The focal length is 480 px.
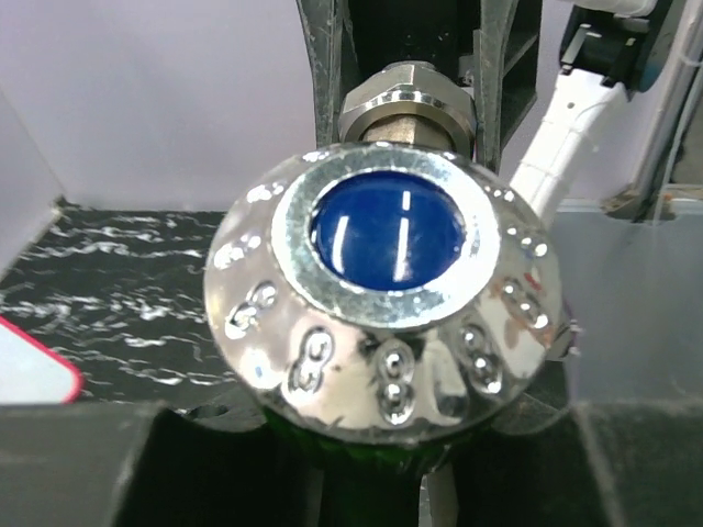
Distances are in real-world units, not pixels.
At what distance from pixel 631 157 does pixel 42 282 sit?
936 millimetres

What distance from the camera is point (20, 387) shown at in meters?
0.535

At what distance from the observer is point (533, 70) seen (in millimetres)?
186

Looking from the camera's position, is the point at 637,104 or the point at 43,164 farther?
the point at 43,164

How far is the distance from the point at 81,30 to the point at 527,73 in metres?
0.751

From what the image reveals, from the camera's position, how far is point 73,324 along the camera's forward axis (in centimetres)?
68.8

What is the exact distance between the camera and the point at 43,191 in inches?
35.23

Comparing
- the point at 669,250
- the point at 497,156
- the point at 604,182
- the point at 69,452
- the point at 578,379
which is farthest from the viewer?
the point at 604,182

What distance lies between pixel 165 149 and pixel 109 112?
0.099 metres

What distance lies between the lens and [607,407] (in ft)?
0.108

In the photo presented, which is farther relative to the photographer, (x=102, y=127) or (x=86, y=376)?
(x=102, y=127)

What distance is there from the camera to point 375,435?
0.120 feet

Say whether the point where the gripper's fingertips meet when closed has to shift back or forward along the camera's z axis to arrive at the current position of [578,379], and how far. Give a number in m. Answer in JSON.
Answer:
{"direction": "forward", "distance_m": 0.385}

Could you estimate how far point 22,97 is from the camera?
0.809 metres

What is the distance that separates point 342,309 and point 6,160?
0.977m

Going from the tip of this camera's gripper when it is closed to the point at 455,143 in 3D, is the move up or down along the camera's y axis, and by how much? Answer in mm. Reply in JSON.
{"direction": "up", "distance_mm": 51}

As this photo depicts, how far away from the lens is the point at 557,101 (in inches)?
18.69

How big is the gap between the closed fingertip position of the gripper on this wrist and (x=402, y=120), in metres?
0.062

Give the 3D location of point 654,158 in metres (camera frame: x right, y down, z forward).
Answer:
(0.451, -0.156, 0.671)

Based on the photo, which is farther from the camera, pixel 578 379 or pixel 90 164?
pixel 90 164

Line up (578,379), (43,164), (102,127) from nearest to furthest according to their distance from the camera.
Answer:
1. (578,379)
2. (102,127)
3. (43,164)

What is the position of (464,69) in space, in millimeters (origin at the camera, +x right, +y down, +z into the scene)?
(47, -80, 192)

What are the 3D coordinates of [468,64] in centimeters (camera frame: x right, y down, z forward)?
(4.8, -8.2, 19.2)

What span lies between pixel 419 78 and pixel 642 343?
57.1 cm

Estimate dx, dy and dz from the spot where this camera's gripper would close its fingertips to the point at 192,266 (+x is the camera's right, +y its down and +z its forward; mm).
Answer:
(-253, -15, 606)

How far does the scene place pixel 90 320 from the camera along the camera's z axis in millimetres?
692
